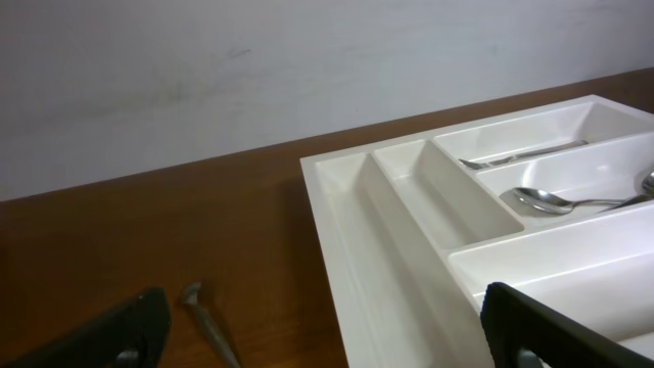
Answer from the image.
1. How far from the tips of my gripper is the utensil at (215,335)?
23.1 cm
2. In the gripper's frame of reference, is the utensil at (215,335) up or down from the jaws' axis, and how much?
16.8 cm down
